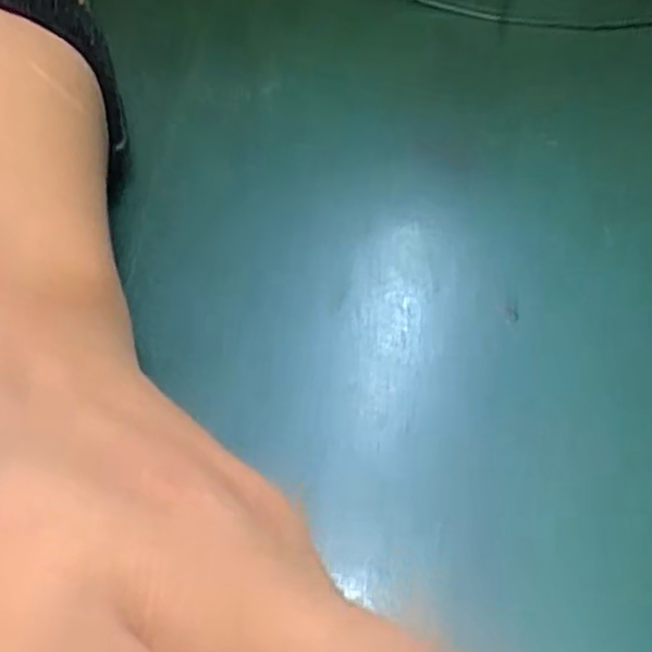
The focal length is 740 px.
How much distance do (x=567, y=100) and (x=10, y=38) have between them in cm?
20.6

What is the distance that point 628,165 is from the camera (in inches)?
11.49

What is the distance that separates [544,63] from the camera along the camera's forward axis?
0.920 feet

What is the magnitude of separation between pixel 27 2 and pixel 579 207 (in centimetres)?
21.6

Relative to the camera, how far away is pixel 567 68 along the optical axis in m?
0.28

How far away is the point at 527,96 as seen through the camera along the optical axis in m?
0.28

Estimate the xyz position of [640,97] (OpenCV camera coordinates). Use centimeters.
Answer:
(12.2, -8.9, 28.3)

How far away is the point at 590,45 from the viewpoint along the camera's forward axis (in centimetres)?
27.8

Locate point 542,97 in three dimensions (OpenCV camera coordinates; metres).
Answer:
(0.085, -0.090, 0.286)

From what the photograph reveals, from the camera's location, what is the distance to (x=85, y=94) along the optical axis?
0.18 metres

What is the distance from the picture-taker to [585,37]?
0.28 m

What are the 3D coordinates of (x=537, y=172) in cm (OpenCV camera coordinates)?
(8.7, -6.3, 30.0)

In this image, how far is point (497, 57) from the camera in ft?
0.92

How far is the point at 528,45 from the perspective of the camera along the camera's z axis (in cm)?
27.8
